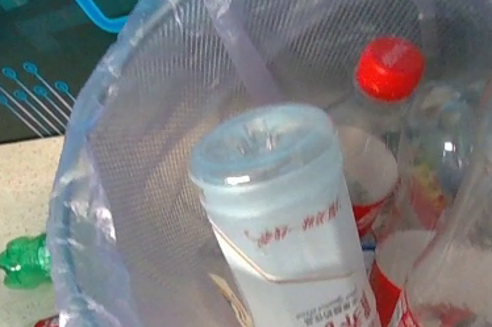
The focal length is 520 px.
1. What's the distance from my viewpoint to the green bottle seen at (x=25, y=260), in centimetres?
The green bottle seen at (x=25, y=260) is at a depth of 57.1 cm.
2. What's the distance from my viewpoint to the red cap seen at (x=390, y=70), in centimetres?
The red cap seen at (x=390, y=70) is at a depth of 24.2 cm.
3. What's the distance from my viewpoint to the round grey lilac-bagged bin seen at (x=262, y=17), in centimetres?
The round grey lilac-bagged bin seen at (x=262, y=17) is at a depth of 30.1 cm.
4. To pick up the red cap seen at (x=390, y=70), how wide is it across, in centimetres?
The estimated width of the red cap seen at (x=390, y=70) is 3.0 cm.
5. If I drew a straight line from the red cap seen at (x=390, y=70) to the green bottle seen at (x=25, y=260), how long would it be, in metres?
Straight-line distance, the red cap seen at (x=390, y=70) to the green bottle seen at (x=25, y=260): 0.463 m.
